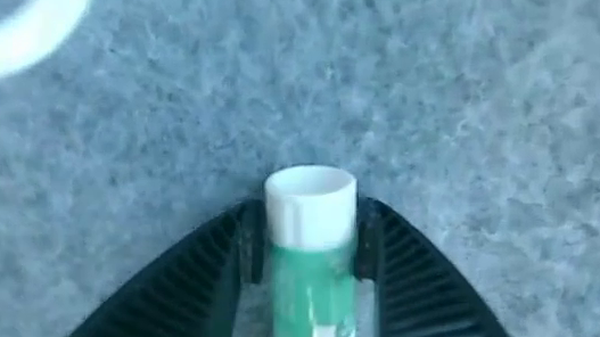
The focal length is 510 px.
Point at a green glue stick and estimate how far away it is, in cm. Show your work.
Pixel: (310, 198)
Edges: (272, 278), (353, 278)
Size in pixels = 353 - 272 = 81 px
True size ~ 1.8 cm
Depth = focal length * true size / size in pixels = 510 * 1.8 / 81 = 11.3 cm
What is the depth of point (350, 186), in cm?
10.8
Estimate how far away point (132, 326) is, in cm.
8.6
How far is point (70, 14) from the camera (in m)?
0.11
